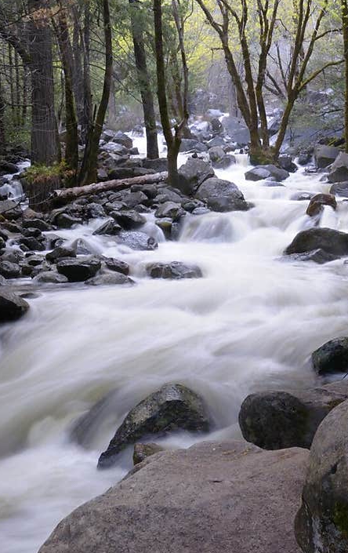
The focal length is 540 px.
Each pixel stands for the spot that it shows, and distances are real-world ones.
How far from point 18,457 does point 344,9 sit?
1478 centimetres

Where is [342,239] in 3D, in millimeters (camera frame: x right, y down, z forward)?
(2898, -639, 8899)

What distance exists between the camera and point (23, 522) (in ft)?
12.8

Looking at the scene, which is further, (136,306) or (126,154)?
(126,154)

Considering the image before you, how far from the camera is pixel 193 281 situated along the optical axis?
8281 millimetres

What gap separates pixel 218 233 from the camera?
11.3 meters

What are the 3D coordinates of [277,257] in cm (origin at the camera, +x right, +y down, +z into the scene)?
(189, -35, 951)

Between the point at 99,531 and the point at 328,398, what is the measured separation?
1890 millimetres

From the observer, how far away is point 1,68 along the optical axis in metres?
8.83

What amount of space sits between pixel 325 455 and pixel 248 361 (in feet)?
12.9

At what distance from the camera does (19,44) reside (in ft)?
29.6

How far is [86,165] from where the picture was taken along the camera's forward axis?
13.6 metres

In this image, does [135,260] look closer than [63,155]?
Yes

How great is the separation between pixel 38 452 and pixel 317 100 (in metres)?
25.3

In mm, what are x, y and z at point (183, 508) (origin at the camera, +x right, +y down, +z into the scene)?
(52, 995, 2403)

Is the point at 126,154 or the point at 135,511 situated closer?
the point at 135,511

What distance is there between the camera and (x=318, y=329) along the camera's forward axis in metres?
6.23

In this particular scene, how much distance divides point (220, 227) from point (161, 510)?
9225 millimetres

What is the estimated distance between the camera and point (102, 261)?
28.8 ft

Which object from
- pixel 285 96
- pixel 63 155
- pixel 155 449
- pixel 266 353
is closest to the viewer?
pixel 155 449

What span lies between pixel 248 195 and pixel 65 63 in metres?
5.57

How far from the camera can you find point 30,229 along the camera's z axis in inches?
411

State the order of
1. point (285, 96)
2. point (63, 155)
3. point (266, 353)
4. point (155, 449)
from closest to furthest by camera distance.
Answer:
point (155, 449) < point (266, 353) < point (63, 155) < point (285, 96)
